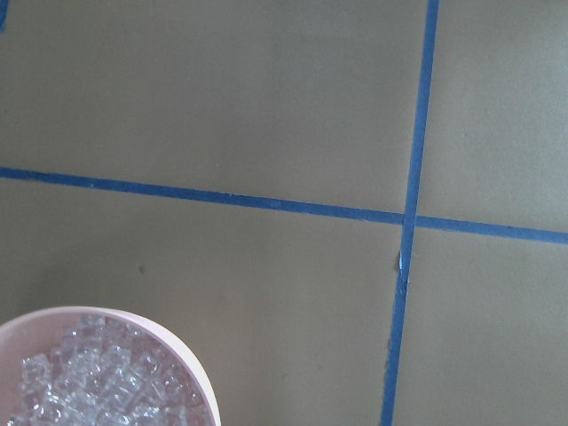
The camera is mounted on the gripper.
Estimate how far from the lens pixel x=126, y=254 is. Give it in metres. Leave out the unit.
0.374
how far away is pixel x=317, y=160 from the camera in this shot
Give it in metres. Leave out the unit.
0.375
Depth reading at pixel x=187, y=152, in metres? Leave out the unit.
0.378
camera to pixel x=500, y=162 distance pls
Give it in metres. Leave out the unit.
0.371
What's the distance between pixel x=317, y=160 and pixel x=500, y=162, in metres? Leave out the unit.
0.165
